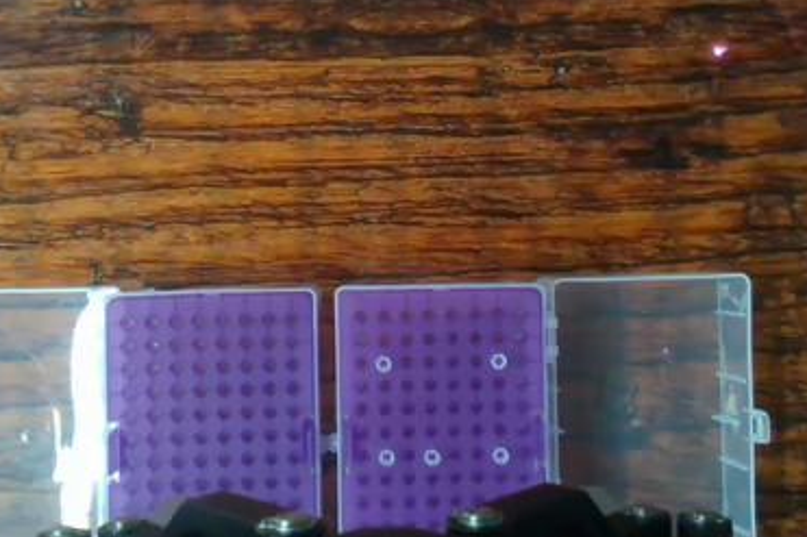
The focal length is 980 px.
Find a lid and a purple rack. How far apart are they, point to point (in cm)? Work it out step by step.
Lid: pixel (662, 420), depth ≈ 42.5 cm
Purple rack: pixel (438, 344), depth ≈ 37.9 cm
Offset in the image plane ≈ 10.5 cm
Depth offset = 42.5 - 37.9 = 4.6 cm
Total distance = √(offset in the image plane² + depth offset²) = √(10.5² + 4.6²) = 11.5 cm
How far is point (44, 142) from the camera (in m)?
0.423
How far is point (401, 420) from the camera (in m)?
0.378
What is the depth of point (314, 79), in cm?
42.5
